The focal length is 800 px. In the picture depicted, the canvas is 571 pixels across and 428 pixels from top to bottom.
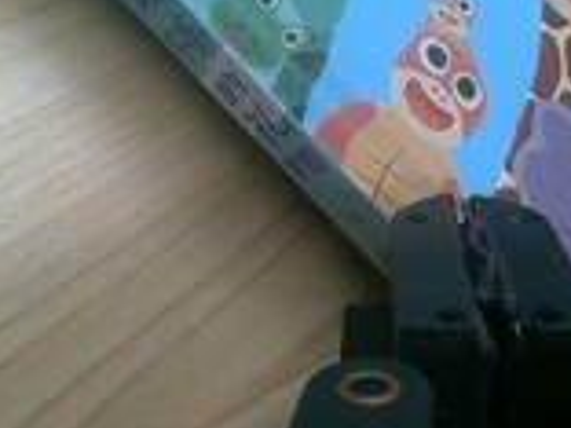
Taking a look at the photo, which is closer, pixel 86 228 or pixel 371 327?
pixel 371 327

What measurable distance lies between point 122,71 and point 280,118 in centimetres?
2.8

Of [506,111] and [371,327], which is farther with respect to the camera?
[506,111]

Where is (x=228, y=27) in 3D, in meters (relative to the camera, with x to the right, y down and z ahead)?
(-0.007, -0.024, 0.104)

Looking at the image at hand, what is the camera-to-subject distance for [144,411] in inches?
4.20

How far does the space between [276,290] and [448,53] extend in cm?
4.4

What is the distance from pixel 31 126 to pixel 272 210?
0.036m

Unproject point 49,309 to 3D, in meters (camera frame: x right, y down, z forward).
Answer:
(-0.030, 0.012, 0.106)

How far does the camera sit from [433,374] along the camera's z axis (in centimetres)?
7.4

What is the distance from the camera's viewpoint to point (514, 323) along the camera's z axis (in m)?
0.074

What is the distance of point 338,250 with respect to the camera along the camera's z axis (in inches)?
4.94

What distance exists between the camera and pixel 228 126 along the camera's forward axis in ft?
0.406

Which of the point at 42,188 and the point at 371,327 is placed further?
the point at 42,188

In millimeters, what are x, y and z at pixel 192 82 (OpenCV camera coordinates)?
(-14, -20, 123)

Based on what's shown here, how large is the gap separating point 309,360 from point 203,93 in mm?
43

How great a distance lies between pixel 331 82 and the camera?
10.8 cm

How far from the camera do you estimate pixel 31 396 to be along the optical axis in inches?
4.01

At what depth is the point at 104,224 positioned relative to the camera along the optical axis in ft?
0.366

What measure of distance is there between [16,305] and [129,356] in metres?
0.016

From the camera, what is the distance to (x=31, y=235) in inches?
4.22

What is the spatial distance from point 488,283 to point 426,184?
2.8 cm
